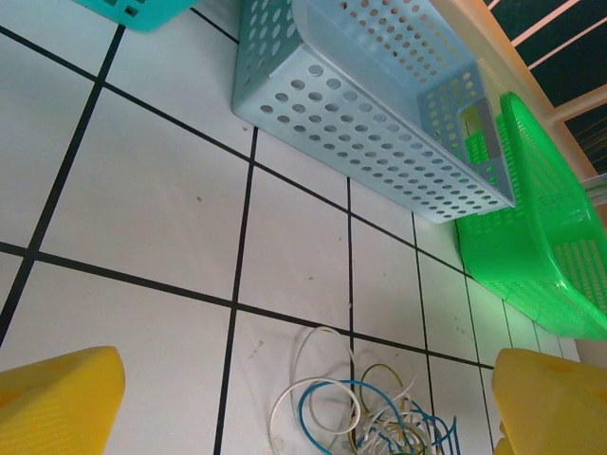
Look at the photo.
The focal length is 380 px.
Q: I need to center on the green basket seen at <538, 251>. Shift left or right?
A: I'd say right.
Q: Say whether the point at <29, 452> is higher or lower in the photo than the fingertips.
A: In the photo, the point at <29, 452> appears lower than the fingertips.
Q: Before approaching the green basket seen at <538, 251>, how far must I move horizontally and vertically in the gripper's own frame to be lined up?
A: Move 21.6 centimetres right and 9.9 centimetres down.
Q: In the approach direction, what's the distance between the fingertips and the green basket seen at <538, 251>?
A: Around 23.2 centimetres forward.
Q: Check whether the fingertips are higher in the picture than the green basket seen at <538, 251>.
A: No.
